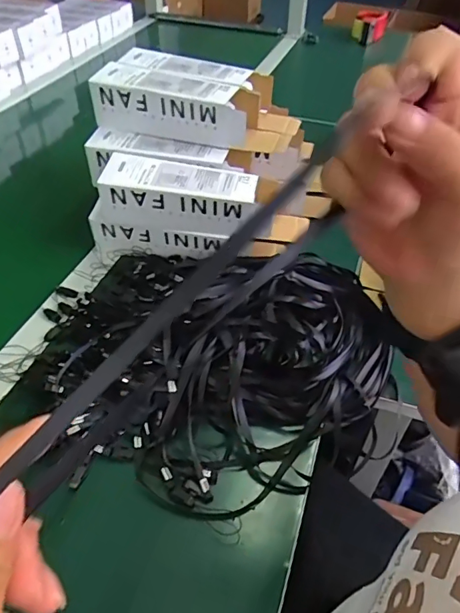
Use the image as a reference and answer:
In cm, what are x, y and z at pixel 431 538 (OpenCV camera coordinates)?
(10.1, 11.7, 23.7)

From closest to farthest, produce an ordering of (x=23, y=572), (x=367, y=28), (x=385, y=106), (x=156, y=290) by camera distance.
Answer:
1. (x=23, y=572)
2. (x=385, y=106)
3. (x=156, y=290)
4. (x=367, y=28)

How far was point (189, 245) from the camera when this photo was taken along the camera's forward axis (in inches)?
23.01

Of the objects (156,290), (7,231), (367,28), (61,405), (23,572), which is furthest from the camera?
(367,28)

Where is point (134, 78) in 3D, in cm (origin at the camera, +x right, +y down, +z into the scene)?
(-11.6, -27.7, 57.2)

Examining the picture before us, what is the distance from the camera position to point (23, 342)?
1.653ft

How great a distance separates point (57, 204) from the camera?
1.098m

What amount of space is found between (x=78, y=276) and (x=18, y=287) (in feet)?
2.019

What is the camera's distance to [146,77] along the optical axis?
573 millimetres

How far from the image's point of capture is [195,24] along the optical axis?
140.9 centimetres

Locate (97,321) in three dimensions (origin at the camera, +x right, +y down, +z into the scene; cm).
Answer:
(-14.4, 1.6, 51.2)

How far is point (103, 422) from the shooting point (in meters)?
0.431

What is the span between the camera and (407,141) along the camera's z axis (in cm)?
18.5

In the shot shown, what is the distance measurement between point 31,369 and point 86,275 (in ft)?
0.464

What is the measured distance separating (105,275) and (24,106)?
28.51 inches

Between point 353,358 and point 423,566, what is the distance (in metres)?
0.279

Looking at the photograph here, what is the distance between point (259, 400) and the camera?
0.440m

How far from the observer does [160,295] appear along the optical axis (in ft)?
1.759

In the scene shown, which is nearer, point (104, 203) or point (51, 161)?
point (104, 203)

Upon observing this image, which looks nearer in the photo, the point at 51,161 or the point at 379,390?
the point at 379,390

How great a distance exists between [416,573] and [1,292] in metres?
1.056

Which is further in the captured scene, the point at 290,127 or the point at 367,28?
the point at 367,28

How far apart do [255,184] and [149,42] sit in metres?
1.260
